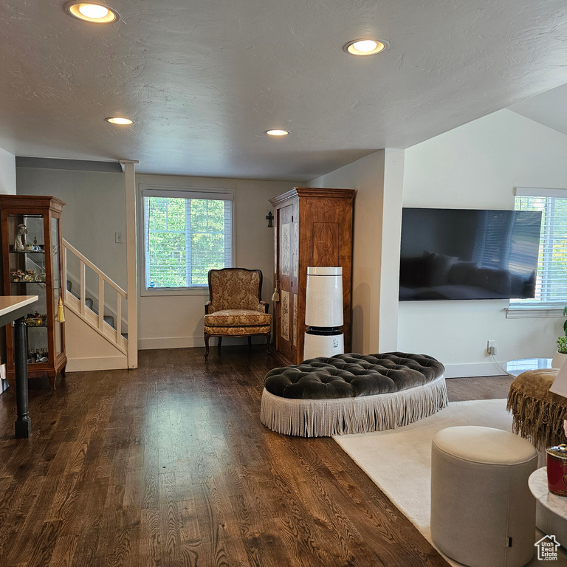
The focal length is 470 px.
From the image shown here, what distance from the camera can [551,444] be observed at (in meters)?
2.23

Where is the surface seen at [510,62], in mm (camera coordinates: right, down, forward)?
(1094, -1065, 2273)

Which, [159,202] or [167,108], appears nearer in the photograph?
[167,108]

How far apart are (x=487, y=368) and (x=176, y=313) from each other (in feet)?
13.0

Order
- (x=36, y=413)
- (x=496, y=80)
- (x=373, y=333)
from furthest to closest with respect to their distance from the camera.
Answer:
(x=373, y=333)
(x=36, y=413)
(x=496, y=80)

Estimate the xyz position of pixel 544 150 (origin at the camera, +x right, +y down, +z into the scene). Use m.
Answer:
(2.79, -1.42, 5.04)

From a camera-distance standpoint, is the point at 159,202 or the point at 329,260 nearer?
the point at 329,260

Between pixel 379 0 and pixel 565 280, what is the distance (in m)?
4.68

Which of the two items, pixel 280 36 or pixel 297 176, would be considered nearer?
pixel 280 36

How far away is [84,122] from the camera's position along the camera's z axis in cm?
349

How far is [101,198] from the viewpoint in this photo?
604 cm

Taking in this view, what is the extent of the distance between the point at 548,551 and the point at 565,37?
2200 mm

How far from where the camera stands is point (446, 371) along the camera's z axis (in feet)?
16.3

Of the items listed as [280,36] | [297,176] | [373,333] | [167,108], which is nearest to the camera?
[280,36]

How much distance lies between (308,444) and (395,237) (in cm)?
213

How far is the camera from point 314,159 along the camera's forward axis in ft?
16.1

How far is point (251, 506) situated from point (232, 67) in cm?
222

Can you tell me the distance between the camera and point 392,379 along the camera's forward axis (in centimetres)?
343

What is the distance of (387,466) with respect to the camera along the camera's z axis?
284 cm

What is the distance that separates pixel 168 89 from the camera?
272cm

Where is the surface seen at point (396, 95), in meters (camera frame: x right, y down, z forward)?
(0.66, -1.11, 2.78)

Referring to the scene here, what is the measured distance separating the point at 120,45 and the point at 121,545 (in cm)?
221

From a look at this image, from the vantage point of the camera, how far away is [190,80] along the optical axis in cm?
257
